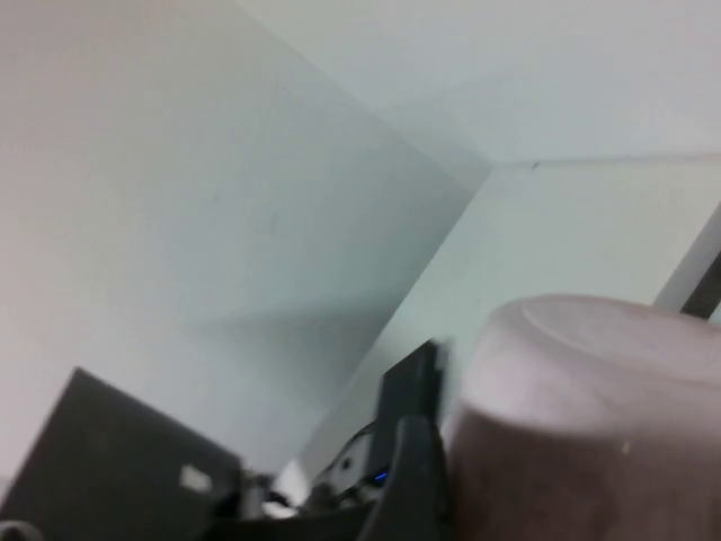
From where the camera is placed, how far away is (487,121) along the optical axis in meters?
1.00

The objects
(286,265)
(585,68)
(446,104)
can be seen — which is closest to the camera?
(585,68)

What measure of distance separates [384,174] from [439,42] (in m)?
0.39

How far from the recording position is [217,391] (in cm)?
118.9

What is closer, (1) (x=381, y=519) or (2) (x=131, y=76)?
(1) (x=381, y=519)

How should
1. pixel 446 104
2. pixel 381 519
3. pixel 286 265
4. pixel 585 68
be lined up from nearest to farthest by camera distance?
pixel 381 519 → pixel 585 68 → pixel 446 104 → pixel 286 265

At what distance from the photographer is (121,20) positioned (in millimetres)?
1019

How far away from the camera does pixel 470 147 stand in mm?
1125

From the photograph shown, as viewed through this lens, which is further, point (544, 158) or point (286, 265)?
point (286, 265)

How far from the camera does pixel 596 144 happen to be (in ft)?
2.95

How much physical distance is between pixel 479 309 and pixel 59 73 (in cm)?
71.0

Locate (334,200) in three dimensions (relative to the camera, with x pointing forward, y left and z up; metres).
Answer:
(1.208, 0.031, 0.141)

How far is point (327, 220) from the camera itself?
3.971ft

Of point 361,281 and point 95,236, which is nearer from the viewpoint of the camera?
point 95,236

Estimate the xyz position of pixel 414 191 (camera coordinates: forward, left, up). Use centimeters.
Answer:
(127.2, -11.7, 16.5)

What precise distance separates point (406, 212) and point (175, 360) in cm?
49.3

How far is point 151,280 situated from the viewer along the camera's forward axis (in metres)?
1.11

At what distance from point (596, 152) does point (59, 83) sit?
76.9cm

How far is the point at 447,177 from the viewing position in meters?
1.28

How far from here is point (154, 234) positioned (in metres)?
1.09

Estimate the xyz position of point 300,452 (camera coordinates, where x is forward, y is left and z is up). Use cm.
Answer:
(127.0, 9.6, -32.4)

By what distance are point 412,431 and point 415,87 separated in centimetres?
97.4

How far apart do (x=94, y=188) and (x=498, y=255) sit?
2.081 feet
